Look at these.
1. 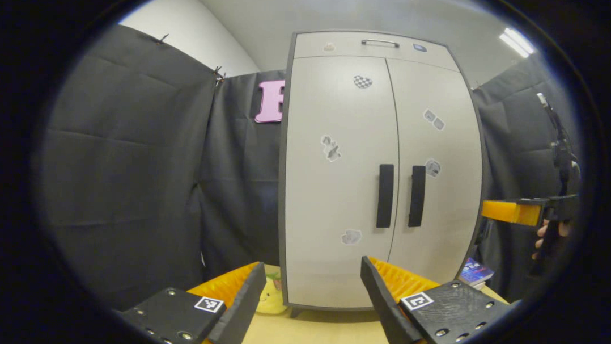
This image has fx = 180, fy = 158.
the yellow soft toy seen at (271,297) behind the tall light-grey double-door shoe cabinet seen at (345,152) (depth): 76 mm
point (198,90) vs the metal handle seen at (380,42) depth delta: 520 mm
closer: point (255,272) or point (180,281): point (255,272)
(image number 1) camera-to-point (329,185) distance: 407 mm
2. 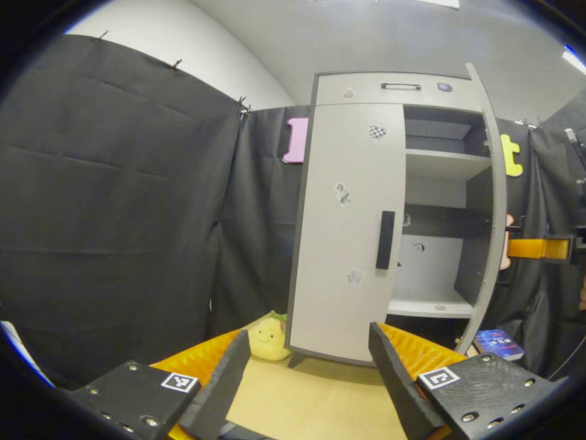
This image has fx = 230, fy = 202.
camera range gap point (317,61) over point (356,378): 1298 mm
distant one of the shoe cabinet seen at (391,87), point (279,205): point (279,205)
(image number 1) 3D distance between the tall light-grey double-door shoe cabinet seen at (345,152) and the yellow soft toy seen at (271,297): 586 mm
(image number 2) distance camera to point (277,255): 1178 mm
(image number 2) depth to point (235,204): 1233 mm
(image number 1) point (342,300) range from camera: 393 mm
